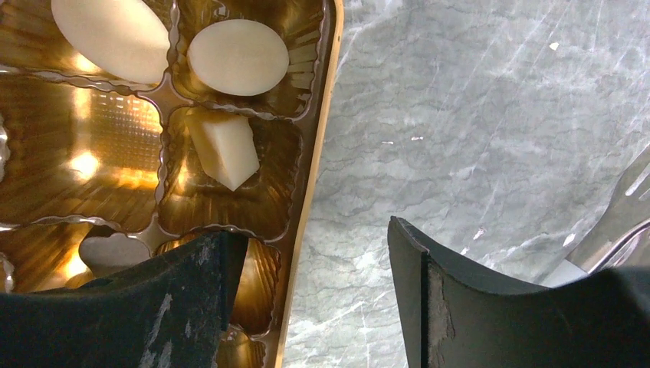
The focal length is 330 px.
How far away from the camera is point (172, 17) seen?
4.64 inches

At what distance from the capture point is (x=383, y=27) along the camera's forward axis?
159mm

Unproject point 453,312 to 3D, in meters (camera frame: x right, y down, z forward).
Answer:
(0.026, 0.028, 0.071)

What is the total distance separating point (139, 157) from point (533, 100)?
0.210 meters

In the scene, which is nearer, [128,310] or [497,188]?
[128,310]

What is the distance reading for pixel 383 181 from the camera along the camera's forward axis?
0.183 m

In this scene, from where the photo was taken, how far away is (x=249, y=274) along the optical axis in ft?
0.420

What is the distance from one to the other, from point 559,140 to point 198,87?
0.685 ft

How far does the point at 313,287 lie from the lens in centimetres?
19.2

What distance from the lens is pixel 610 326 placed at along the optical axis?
36 mm

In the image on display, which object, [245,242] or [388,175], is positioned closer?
[245,242]

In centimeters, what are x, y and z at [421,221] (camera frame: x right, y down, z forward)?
(5.4, 2.4, 19.8)

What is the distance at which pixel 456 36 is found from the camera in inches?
6.66

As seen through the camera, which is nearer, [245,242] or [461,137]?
[245,242]

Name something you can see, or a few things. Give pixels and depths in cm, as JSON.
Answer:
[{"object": "fork", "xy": [625, 208], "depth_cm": 21.3}]

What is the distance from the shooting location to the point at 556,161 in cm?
21.0

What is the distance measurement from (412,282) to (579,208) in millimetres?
191

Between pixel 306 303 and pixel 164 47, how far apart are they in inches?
5.84
